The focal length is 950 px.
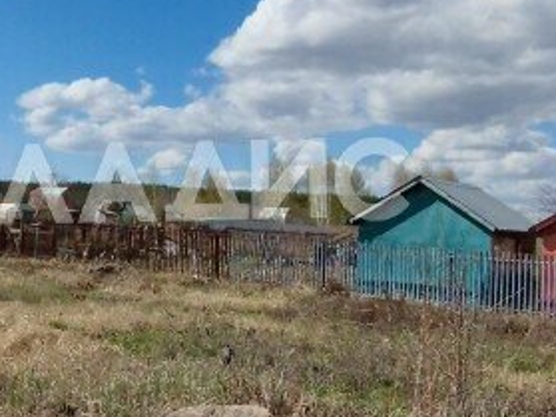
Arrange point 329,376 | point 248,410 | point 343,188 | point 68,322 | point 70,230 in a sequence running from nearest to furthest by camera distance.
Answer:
point 248,410
point 329,376
point 68,322
point 70,230
point 343,188

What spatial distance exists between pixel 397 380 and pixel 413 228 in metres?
12.9

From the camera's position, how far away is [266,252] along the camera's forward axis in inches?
857

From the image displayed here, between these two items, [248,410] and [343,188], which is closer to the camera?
[248,410]

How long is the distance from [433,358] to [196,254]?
53.8 feet

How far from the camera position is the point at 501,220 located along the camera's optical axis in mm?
20960

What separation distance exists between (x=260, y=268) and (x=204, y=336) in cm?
1038

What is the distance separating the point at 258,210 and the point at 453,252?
27639mm

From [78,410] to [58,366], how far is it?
2.17 meters

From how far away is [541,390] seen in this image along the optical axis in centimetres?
867

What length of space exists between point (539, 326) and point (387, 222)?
698 cm

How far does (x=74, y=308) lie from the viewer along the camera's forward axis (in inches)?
548

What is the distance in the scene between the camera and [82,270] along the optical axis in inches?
896

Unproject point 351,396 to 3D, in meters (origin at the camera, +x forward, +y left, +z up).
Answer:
(7.69, -0.54, -1.48)

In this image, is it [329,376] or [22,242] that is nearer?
[329,376]

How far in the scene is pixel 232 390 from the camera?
6.76 m

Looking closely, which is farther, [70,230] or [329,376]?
[70,230]

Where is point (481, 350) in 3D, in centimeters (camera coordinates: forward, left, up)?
(1102, -214, -157)

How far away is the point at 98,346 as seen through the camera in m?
9.79

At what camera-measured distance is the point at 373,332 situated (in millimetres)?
13097

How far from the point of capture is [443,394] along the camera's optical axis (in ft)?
22.6

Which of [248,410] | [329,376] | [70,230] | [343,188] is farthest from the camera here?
[343,188]

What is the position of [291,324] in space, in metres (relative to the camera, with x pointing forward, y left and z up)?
(13.78, -0.15, -1.65)
